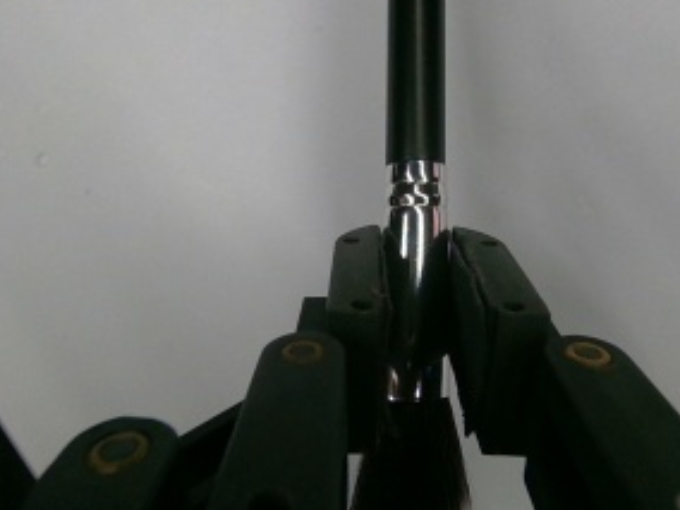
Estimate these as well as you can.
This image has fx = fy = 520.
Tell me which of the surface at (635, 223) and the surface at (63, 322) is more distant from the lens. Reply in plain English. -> The surface at (63, 322).
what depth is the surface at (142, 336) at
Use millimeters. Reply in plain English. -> The camera is 154mm from the surface at (142, 336).
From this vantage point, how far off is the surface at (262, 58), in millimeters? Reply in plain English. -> 148mm or so.
